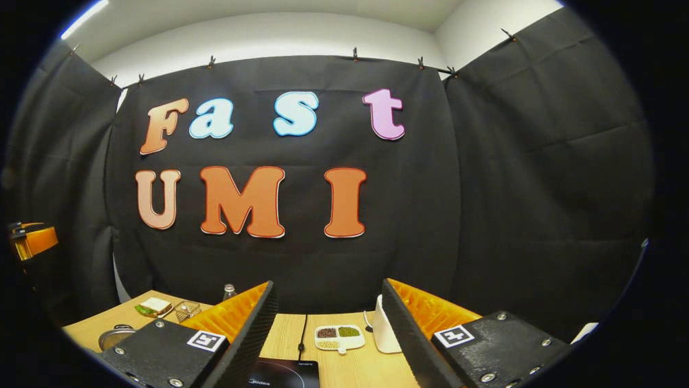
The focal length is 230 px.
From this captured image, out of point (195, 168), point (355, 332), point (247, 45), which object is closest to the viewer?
point (355, 332)

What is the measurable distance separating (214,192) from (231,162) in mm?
161

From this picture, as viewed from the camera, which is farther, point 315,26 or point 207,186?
point 315,26

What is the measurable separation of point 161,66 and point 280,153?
1.660 metres

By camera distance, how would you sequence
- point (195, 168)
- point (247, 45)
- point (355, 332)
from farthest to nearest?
1. point (247, 45)
2. point (195, 168)
3. point (355, 332)

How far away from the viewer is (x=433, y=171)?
0.971 metres

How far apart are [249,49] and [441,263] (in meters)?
2.021

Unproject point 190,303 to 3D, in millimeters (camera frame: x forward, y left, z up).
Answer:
(598, 583, -499)

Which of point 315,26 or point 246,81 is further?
point 315,26

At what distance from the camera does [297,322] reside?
697 millimetres

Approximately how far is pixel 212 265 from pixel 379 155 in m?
0.927

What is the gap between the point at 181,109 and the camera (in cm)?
80.6

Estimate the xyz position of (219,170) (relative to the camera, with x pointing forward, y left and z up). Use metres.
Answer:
(0.821, 0.531, 0.112)

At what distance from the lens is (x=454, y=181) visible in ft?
3.220

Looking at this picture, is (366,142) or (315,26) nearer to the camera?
(366,142)

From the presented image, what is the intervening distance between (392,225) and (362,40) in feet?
5.561

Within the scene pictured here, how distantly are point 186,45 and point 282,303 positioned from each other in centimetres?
241.4

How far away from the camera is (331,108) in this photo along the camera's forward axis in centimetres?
92.9

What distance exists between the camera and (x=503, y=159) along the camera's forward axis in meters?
0.760

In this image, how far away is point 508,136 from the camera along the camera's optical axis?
0.730 m

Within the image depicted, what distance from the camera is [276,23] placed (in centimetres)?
131.2

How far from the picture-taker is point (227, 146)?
83.9cm

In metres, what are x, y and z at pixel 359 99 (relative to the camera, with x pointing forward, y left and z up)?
(0.953, -0.078, 0.505)
